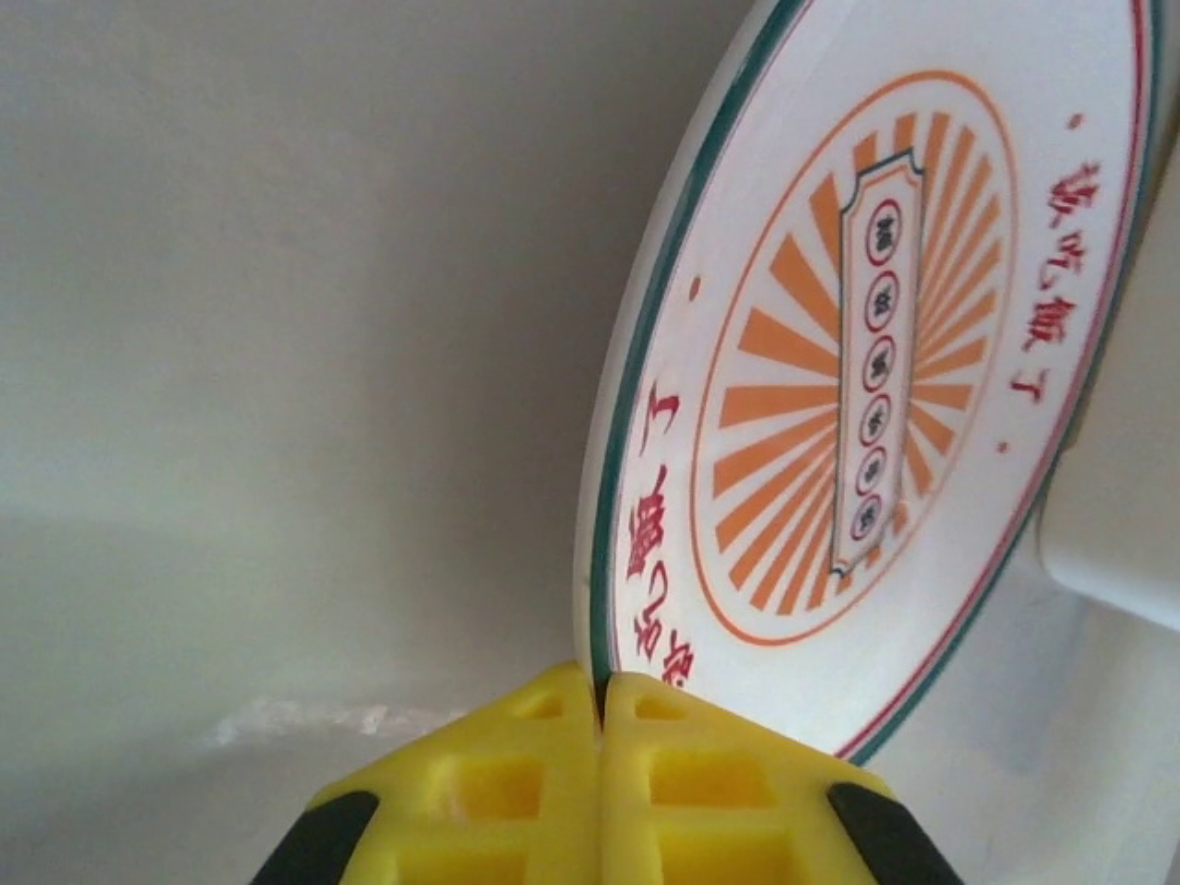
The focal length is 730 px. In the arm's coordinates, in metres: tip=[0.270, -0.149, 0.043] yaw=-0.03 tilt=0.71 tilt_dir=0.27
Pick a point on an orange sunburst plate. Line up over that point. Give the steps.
Orange sunburst plate: at (867, 369)
Where the gripper would land: (513, 645)
Error right in the picture ≈ 0.075 m
Error up in the picture ≈ 0.034 m
Picture right, in the arm's axes = (cos(yaw), sin(yaw)) = (cos(-0.03), sin(-0.03)) = (1.000, -0.030)
Picture up, in the arm's axes = (-sin(yaw), cos(yaw)) = (0.030, 1.000)
Move = error right * picture right + error up * picture up = 0.075 * (1.000, -0.030) + 0.034 * (0.030, 1.000) = (0.076, 0.032) m
Target = tip + move = (0.270, -0.149) + (0.076, 0.032) = (0.346, -0.117) m
Length of the move = sqrt(0.076^2 + 0.032^2) = 0.082 m
Lined up already (within 0.02 m)? 0.082 >= 0.02, so no
